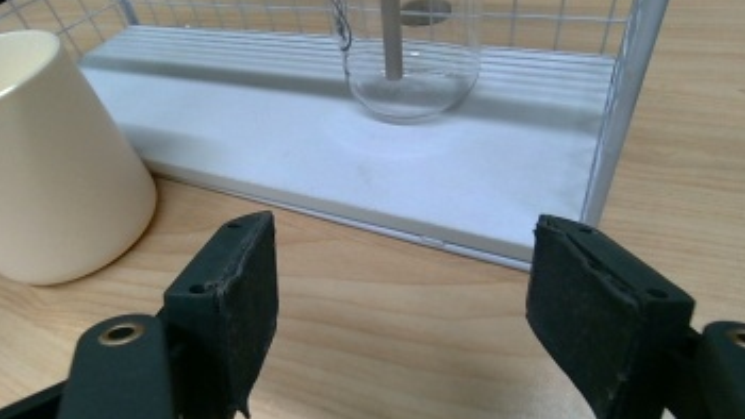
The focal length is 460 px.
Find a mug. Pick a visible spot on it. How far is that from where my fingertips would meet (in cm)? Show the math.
Where the fingertips would meet: at (401, 258), depth ≈ 11.2 cm
Mug: at (35, 183), depth ≈ 18.6 cm
Forward = object depth - fingertip depth = 18.6 - 11.2 = 7.4 cm
Right of the fingertips ≈ -14.3 cm
Down from the fingertips ≈ -2.6 cm
Straight-line distance = √(forward² + right² + down²) = √(7.4² + (-14.3)² + (-2.6)²) = 16.3 cm
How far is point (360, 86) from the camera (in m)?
0.232
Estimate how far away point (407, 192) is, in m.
0.207
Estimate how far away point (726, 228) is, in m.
0.188
